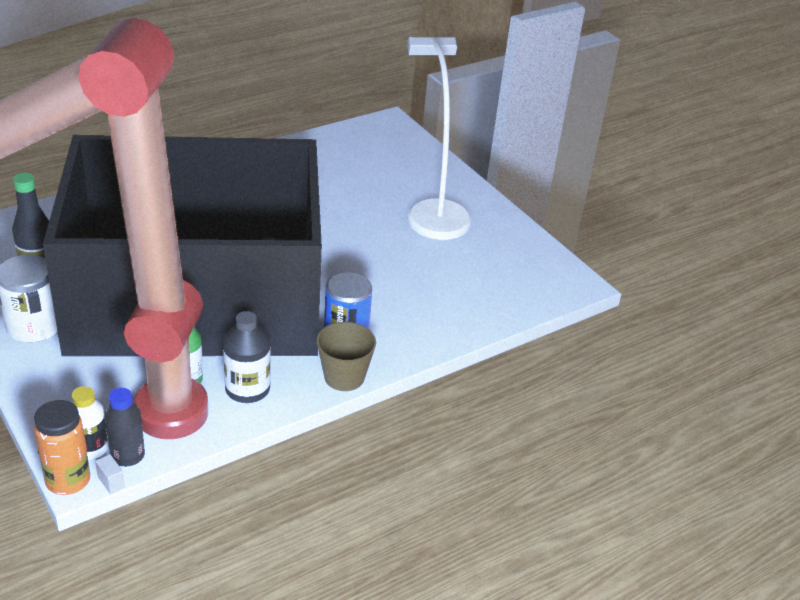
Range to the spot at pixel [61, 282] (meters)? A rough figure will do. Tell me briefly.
It's about 1.6 metres away.
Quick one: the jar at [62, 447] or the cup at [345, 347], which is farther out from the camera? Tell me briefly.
the cup
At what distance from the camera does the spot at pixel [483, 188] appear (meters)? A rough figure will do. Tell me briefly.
Estimated at 2.2 metres.
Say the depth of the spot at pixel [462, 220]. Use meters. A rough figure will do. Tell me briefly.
Close to 2.1 metres.
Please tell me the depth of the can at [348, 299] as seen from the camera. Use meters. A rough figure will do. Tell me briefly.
The camera is 1.7 metres from the can at [348, 299].
